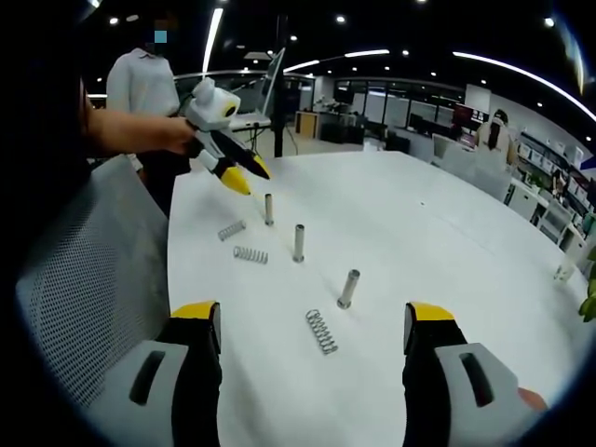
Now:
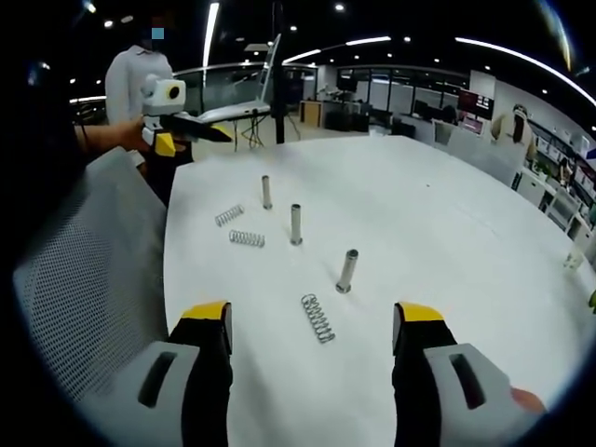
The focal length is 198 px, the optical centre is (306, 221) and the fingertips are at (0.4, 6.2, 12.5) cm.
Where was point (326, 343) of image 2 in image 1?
[330, 354]
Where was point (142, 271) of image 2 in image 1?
[148, 286]
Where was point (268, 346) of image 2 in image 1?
[275, 358]
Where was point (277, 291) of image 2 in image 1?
[282, 306]
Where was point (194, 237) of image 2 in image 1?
[197, 251]
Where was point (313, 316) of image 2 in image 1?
[317, 329]
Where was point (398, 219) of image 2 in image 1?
[395, 238]
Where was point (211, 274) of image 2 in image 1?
[217, 289]
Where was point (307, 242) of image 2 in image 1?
[309, 259]
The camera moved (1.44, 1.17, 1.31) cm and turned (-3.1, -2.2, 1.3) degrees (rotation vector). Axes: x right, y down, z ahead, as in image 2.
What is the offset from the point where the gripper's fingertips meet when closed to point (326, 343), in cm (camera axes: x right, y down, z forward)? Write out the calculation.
In image 1: (330, 354)
Lens distortion: too large to triangulate
Depth ≈ 15.7 cm
Right of the camera ≈ 1.9 cm
Down from the camera ≈ 11.3 cm
From the fingertips = (right, down, depth) − fingertips = (1.9, 11.3, 15.7) − (0.4, 6.2, 12.5) = (1.5, 5.1, 3.2) cm
Between the fingers? no
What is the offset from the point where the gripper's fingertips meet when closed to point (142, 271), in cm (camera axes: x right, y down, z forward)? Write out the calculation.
In image 1: (148, 286)
Lens distortion: too large to triangulate
Depth ≈ 20.0 cm
Right of the camera ≈ -23.0 cm
Down from the camera ≈ 7.1 cm
From the fingertips = (right, down, depth) − fingertips = (-23.0, 7.1, 20.0) − (0.4, 6.2, 12.5) = (-23.4, 0.9, 7.5) cm
Between the fingers? no
